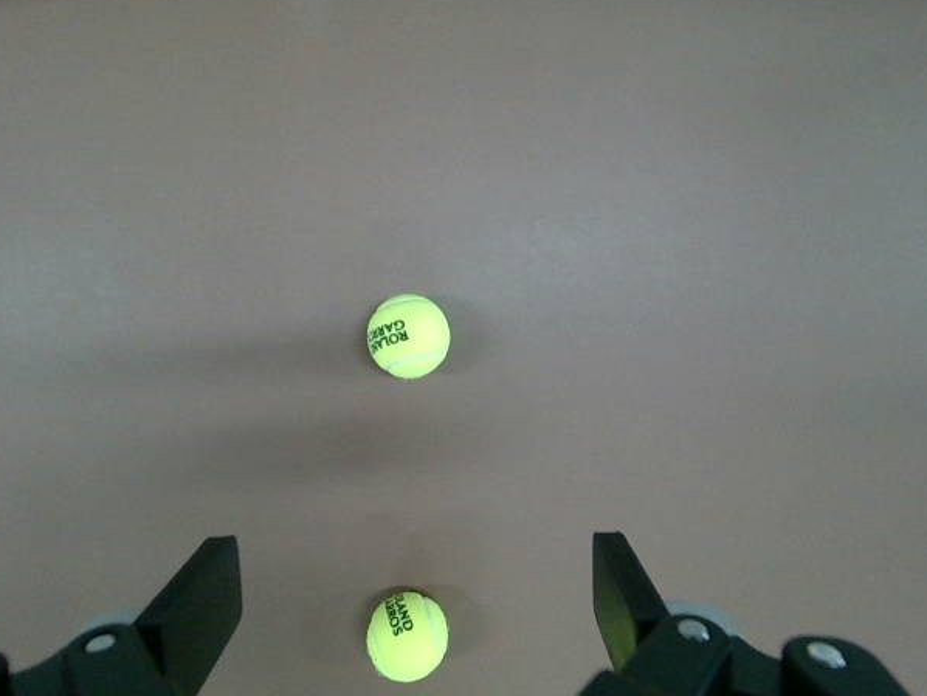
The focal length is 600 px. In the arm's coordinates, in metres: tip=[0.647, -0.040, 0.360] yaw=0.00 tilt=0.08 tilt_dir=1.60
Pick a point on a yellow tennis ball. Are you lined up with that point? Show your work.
Yellow tennis ball: pixel (410, 630)
Spot straight below the gripper: (441, 381)
Offset right in the picture ≈ -0.026 m
Offset up in the picture ≈ -0.192 m
Picture right, in the arm's axes = (cos(yaw), sin(yaw)) = (cos(0.00), sin(0.00)) = (1.000, 0.000)
Picture up, in the arm's axes = (-sin(yaw), cos(yaw)) = (0.000, 1.000)
Move = offset right · picture right + offset up · picture up = -0.026 · (1.000, 0.000) + (-0.192) · (0.000, 1.000) = (-0.026, -0.192) m
New position = tip + move = (0.647, -0.040) + (-0.026, -0.192) = (0.621, -0.232) m
Length of the move = √((-0.026)² + (-0.192)²) = 0.194 m
Lined up (within 0.02 m)? 0.194 ≥ 0.02, so no
